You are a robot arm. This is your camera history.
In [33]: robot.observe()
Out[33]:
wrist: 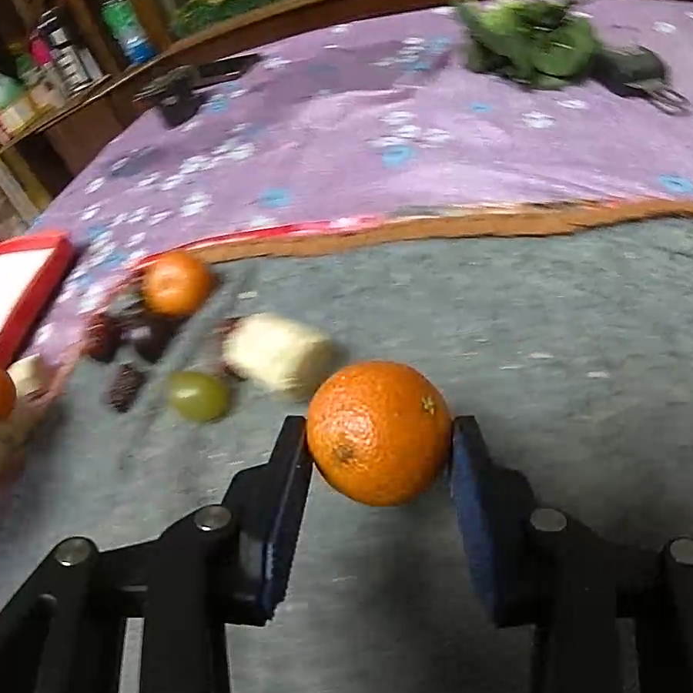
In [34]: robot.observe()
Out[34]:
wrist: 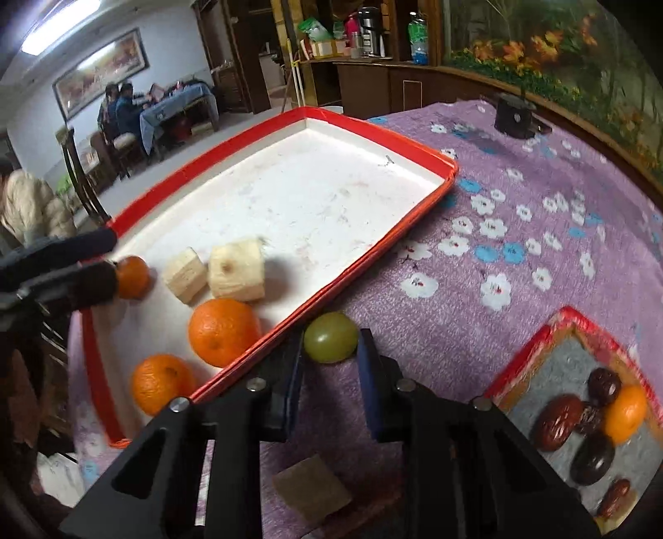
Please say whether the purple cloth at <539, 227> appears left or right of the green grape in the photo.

right

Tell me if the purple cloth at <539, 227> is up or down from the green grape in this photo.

up

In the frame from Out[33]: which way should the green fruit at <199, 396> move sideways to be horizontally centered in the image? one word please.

right

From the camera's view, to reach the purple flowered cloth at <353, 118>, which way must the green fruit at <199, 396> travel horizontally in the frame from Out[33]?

right

